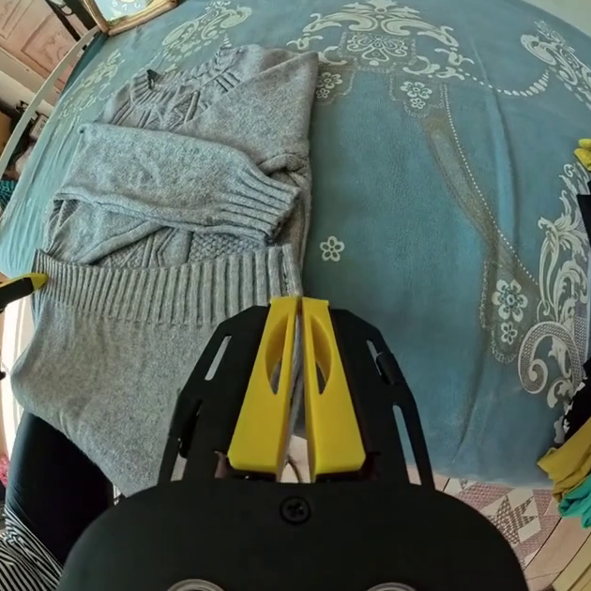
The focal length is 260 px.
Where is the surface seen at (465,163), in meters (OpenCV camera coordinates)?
(0.154, -0.121, 0.192)

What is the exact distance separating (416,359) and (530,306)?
111 millimetres

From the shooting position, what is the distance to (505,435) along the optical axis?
145mm

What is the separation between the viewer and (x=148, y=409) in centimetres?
19.4

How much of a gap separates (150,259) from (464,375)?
0.299m

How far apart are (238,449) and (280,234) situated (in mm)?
170

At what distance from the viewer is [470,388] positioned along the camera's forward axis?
0.524ft

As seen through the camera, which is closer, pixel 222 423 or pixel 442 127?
pixel 222 423

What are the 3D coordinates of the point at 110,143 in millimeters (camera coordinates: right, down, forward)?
(-277, -230, 298)

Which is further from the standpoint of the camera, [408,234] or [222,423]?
[408,234]

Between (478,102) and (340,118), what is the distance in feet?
0.518

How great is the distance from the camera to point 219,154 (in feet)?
0.729

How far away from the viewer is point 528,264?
0.546ft

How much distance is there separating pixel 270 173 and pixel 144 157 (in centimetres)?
17.5

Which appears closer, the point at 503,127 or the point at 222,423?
the point at 222,423

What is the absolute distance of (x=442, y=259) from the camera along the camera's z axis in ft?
0.607

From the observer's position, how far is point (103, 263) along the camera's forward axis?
258 mm

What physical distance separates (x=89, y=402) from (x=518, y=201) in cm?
44.7

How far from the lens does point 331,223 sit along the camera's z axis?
0.696 feet

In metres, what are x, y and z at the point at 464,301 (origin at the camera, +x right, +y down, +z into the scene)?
(0.129, 0.004, 0.174)

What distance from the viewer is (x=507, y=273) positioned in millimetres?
169
